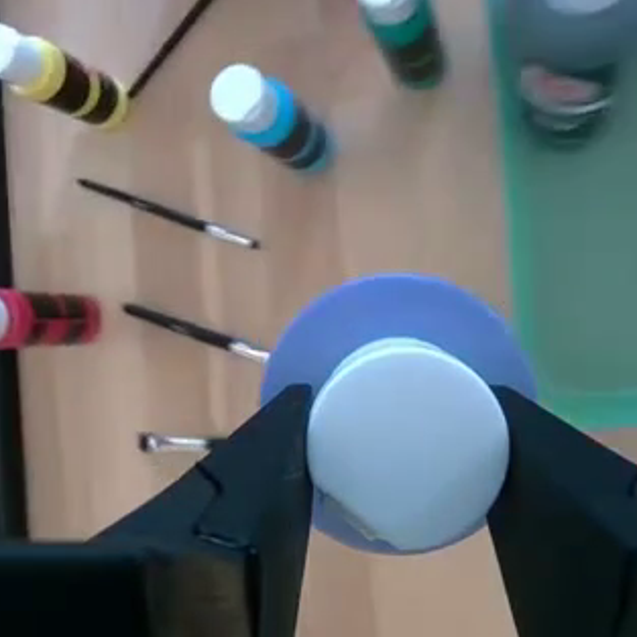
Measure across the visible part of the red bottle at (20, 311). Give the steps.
Actual size ~ 3.1 cm
Edge pixels: (20, 292), (20, 346)
Apparent size = 346 - 292 = 54 px
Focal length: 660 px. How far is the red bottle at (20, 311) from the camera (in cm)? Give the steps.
Distance = focal length * actual size / apparent size = 660 * 3.1 / 54 = 37.9 cm
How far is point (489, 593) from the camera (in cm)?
35.8
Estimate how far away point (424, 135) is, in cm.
37.8
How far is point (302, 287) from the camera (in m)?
0.397
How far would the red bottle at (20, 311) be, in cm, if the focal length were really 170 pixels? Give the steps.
Distance = focal length * actual size / apparent size = 170 * 3.1 / 54 = 9.8 cm
